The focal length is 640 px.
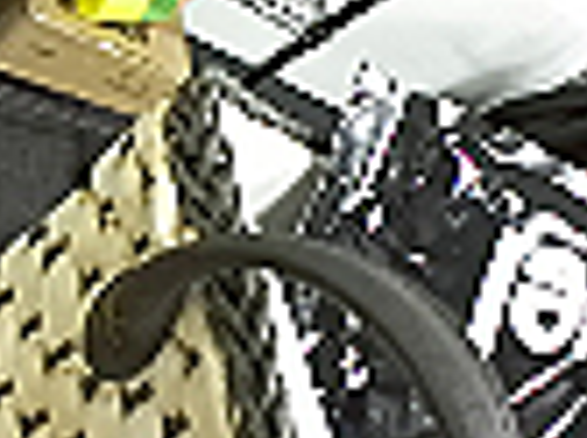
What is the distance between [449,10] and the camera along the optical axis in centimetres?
154.7

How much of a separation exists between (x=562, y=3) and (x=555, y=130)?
30.9 cm

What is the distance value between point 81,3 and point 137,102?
8.37 inches

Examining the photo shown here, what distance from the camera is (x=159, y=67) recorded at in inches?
40.41

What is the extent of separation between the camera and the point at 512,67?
1789mm

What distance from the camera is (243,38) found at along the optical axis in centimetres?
158.4

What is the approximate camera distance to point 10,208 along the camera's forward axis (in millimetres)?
1160

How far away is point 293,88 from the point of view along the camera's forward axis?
1.83m

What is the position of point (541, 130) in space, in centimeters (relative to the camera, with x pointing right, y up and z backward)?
(64.0, 22.8, -160.8)

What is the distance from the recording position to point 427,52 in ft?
5.60

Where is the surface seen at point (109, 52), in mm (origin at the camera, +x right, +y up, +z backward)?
(-271, 246, -977)

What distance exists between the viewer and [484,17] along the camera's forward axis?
1.58 metres
